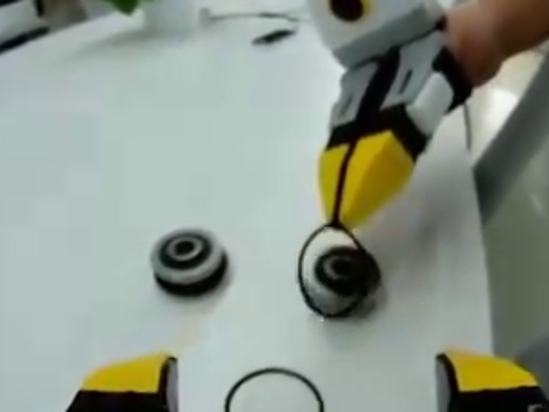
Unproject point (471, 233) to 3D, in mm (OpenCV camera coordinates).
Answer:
(137, 21, 244)

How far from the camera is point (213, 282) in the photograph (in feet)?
0.70

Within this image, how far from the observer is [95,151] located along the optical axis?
35.4 centimetres

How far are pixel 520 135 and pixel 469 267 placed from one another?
14.4cm

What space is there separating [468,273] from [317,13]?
192mm

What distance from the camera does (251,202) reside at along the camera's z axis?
28.2 cm

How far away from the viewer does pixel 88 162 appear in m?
0.34

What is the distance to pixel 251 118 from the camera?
1.312ft

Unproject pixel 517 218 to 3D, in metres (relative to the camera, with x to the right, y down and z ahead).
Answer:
(0.188, 0.013, 0.259)

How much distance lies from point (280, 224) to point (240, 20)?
0.80 meters

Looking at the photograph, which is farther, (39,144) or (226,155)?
(39,144)

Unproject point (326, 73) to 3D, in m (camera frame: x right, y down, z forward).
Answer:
(0.073, -0.189, 0.524)

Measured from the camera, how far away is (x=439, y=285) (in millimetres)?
211

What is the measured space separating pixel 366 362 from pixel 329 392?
25mm

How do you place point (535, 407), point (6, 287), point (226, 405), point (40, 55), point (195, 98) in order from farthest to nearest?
1. point (40, 55)
2. point (195, 98)
3. point (6, 287)
4. point (226, 405)
5. point (535, 407)

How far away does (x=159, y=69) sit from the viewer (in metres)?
0.56

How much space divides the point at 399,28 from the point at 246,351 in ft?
0.68

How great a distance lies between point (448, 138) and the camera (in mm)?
355

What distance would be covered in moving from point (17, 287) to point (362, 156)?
9.09 inches

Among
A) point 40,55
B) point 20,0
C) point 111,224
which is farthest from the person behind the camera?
point 20,0

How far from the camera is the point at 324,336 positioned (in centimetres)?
19.0

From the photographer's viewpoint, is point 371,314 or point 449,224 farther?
point 449,224

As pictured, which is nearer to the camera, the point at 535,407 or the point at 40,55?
the point at 535,407
